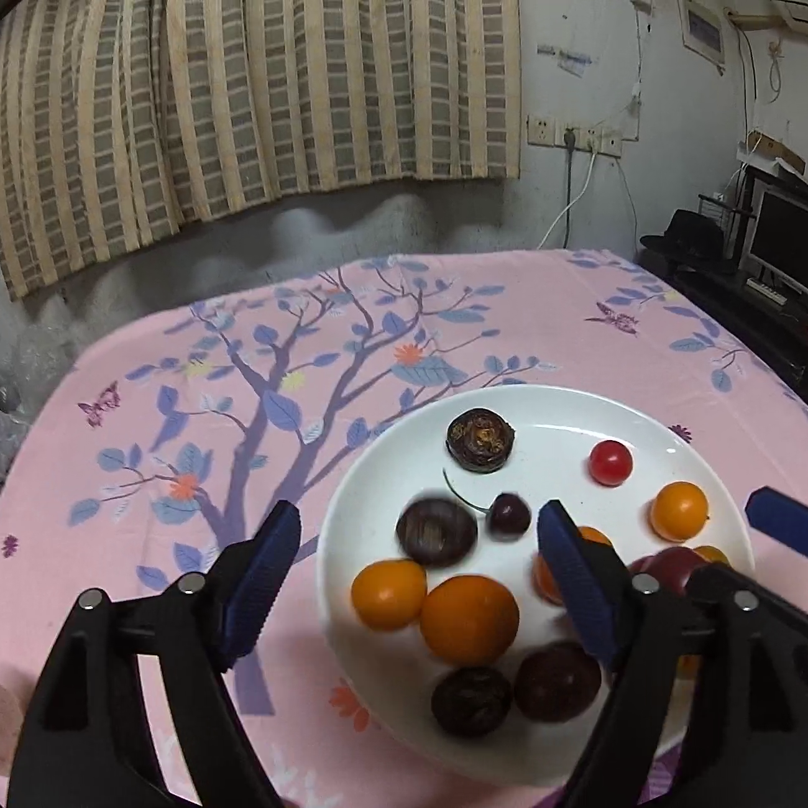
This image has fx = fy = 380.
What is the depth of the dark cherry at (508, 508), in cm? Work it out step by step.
Real size ≈ 2.6 cm
Edge pixels: (508, 537), (509, 492)
Size in pixels = √((509 − 508)² + (537 − 492)²) = 45 px
Distance from the camera = focal length × real size / size in pixels = 380 × 2.6 / 45 = 22.0 cm
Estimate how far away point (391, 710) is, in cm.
12.4
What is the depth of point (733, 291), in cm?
72.6
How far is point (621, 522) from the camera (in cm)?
21.5
